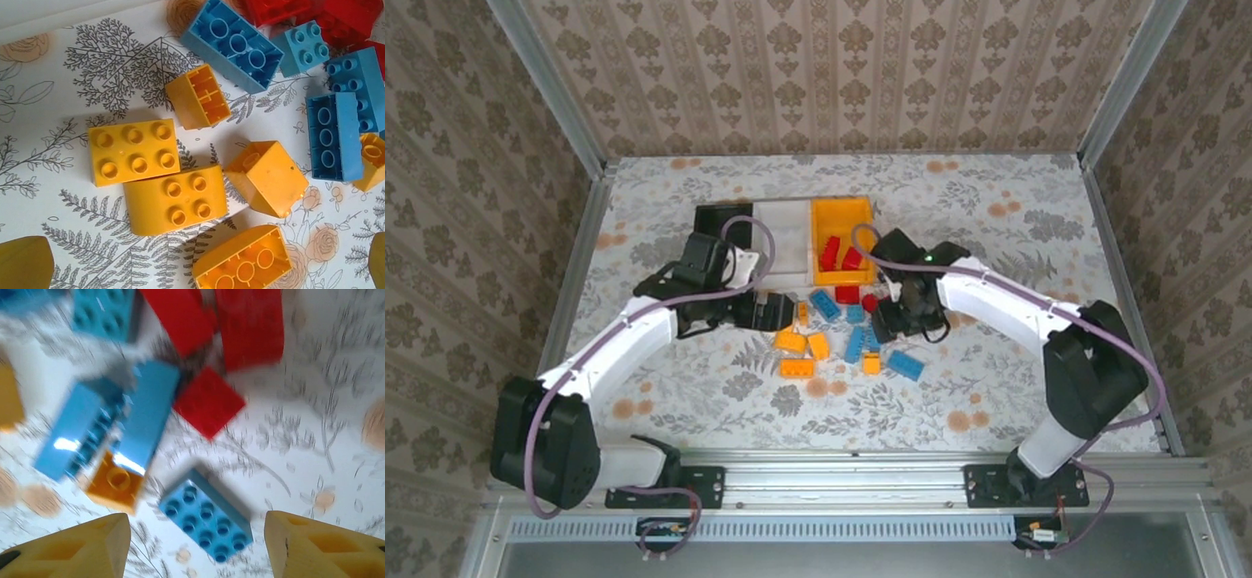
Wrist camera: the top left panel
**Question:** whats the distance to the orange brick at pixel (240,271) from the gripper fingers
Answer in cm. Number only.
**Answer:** 12.4

